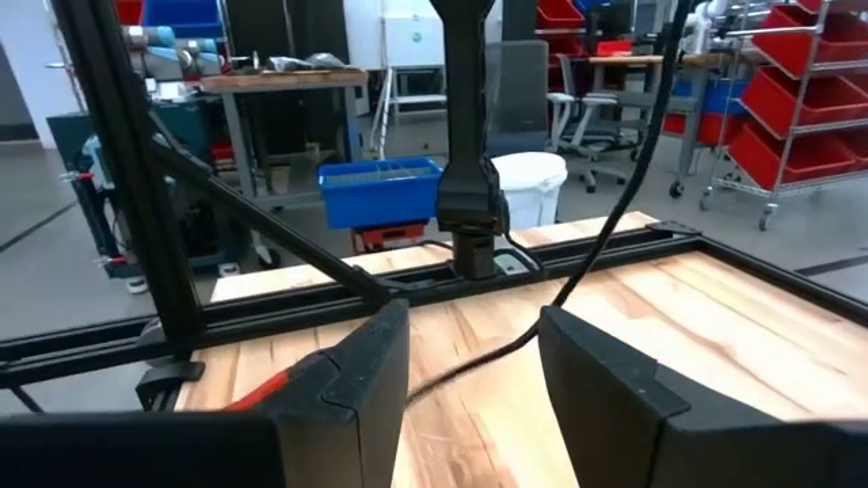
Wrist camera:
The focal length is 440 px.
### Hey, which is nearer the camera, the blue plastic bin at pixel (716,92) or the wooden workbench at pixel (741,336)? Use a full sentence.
Between the blue plastic bin at pixel (716,92) and the wooden workbench at pixel (741,336), the one more in the foreground is the wooden workbench.

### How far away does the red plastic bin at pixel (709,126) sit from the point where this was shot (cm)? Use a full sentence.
The distance from the camera to the red plastic bin at pixel (709,126) is 304.6 cm.

